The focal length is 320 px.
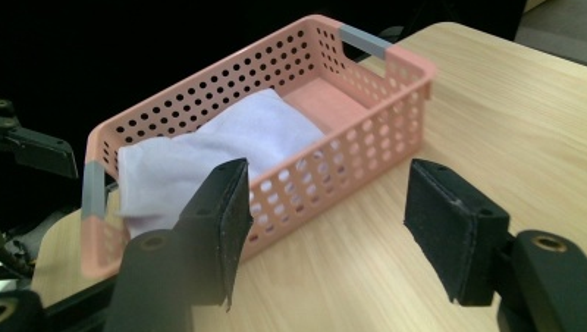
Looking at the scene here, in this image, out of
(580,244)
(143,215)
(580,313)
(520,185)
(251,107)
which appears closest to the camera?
(580,313)

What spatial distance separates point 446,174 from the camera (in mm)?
88

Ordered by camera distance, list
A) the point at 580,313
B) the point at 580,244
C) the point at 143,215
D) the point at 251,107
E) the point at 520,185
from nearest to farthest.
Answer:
1. the point at 580,313
2. the point at 580,244
3. the point at 520,185
4. the point at 143,215
5. the point at 251,107

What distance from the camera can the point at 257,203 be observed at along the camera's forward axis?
9.45 inches

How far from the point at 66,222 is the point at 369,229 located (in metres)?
0.357

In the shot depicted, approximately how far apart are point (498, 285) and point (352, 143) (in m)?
0.185

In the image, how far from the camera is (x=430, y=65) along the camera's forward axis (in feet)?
0.820

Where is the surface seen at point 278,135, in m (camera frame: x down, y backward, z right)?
(-0.031, -0.328, -0.016)

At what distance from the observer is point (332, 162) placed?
24.7 centimetres

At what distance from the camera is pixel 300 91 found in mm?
424

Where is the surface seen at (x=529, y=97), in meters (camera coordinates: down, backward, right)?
(-0.067, -0.305, 0.231)

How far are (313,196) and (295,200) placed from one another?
15mm

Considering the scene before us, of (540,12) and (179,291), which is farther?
(540,12)

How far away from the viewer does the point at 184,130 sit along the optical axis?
0.392 metres

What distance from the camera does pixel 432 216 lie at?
8.5 centimetres

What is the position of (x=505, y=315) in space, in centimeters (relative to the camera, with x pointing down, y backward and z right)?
(3.1, -6.4, 4.4)

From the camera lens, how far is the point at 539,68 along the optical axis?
32.8 centimetres

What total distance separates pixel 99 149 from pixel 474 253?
351 millimetres

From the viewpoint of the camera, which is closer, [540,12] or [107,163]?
[107,163]

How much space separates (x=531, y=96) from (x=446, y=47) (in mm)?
134

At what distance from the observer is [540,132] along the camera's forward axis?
27.3 centimetres

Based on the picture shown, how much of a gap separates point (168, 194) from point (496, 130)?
31.4 cm
